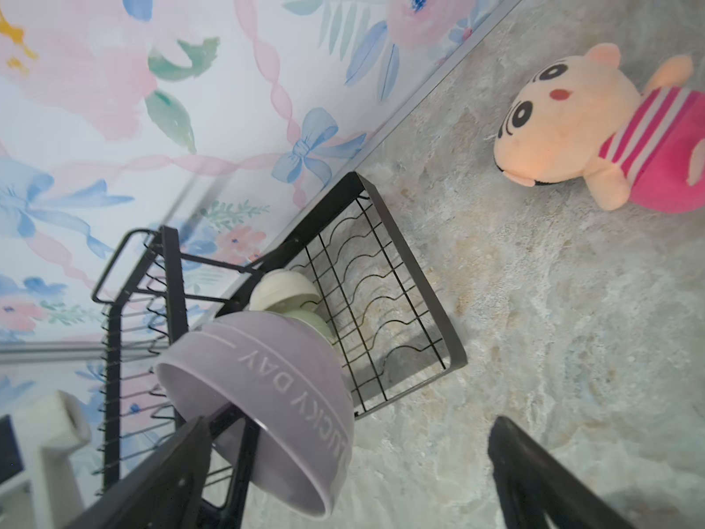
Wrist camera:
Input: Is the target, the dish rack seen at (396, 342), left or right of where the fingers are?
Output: It's right for the dish rack seen at (396, 342).
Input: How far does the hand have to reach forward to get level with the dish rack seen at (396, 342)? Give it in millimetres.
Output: 272 mm.
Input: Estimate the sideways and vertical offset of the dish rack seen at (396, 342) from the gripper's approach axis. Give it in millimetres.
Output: Shift 59 mm right and 194 mm down.
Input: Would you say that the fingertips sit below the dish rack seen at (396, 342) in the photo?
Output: Yes.
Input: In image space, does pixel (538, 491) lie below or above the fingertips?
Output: In the picture, pixel (538, 491) is below the fingertips.
